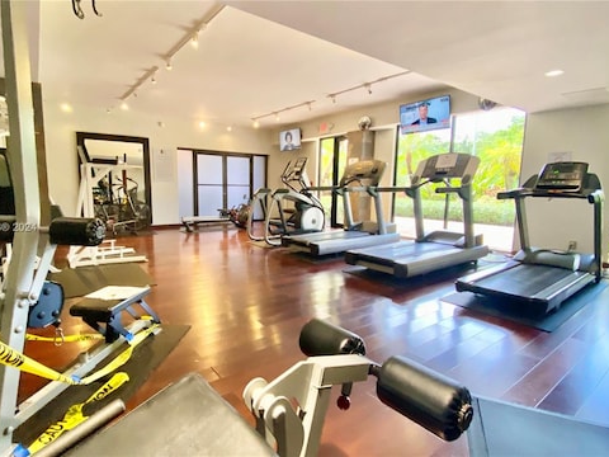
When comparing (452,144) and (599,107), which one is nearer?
(599,107)

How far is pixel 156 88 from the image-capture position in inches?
234

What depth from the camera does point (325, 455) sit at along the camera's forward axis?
1411mm

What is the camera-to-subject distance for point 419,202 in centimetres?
527

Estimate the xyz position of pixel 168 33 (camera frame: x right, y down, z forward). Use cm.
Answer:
(-161, -229, 379)

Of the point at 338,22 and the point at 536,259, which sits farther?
the point at 536,259

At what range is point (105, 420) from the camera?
0.78 metres

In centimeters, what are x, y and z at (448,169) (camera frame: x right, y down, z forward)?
(200, -83, 483)

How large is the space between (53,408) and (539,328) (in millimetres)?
3395

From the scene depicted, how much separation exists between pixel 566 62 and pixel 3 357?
4.71 meters

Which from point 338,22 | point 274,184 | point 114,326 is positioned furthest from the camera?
point 274,184

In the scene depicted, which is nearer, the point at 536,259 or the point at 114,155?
the point at 536,259

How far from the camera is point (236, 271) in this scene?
432 cm

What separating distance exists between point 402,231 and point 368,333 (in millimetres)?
5359

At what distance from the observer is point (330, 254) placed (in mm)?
5338

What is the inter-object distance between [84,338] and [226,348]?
87cm

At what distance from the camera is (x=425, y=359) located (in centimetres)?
224

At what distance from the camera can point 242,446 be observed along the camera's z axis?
63cm

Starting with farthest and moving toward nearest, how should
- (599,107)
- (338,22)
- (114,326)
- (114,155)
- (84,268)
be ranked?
(114,155), (599,107), (84,268), (338,22), (114,326)

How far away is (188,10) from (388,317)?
11.7 feet

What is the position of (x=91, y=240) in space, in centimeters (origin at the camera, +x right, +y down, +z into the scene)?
(-79, 4, 117)

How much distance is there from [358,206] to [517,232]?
10.6 feet

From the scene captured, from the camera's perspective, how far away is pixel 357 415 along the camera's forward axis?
1676 millimetres
